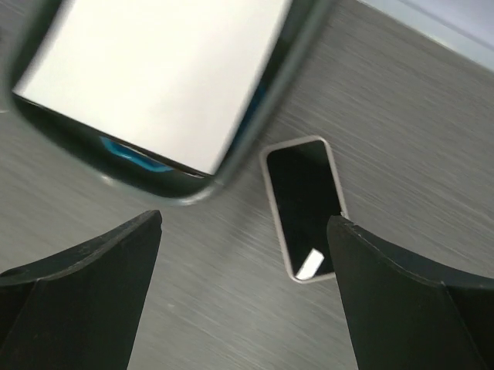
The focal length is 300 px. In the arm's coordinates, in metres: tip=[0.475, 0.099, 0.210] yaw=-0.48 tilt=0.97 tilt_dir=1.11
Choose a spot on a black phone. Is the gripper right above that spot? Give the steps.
Black phone: at (299, 169)
Spot straight below the gripper: (249, 216)
Offset right in the picture ≈ 0.055 m
Offset up in the picture ≈ 0.053 m
Picture right, in the arm's axes = (cos(yaw), sin(yaw)) = (cos(-0.48), sin(-0.48)) = (0.887, -0.462)
Picture up, in the arm's axes = (-sin(yaw), cos(yaw)) = (0.462, 0.887)
Move = offset right · picture right + offset up · picture up = 0.055 · (0.887, -0.462) + 0.053 · (0.462, 0.887) = (0.073, 0.022) m
New position = tip + move = (0.475, 0.099) + (0.073, 0.022) = (0.548, 0.121) m
Length of the move = √(0.073² + 0.022²) = 0.076 m
Lined up (within 0.02 m)? 0.076 ≥ 0.02, so no
